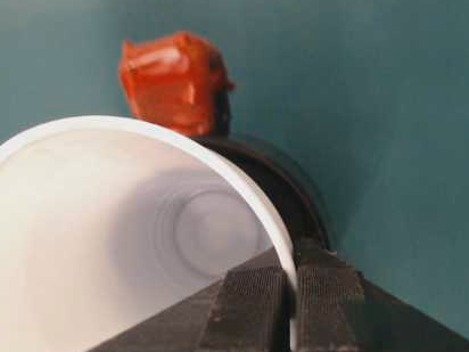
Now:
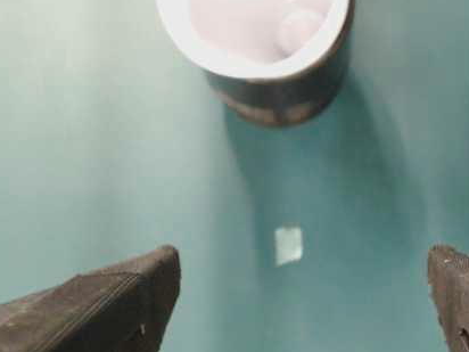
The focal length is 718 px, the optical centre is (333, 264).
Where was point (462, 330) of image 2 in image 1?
on the gripper
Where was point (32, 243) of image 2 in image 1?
out of view
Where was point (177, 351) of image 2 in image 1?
out of view
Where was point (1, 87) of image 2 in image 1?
out of view
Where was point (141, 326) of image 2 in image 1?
on the gripper
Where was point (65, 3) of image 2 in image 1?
out of view
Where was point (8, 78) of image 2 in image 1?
out of view
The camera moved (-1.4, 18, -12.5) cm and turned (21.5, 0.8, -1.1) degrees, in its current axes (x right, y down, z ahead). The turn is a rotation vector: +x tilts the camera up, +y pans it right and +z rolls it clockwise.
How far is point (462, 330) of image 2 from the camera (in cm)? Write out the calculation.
Same point in image 1: it moves with the camera, so can't triangulate
Depth by eye ~ 11.1 cm
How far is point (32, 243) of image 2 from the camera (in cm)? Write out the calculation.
Same point in image 1: out of view, so can't triangulate
Depth by eye ~ 34.4 cm
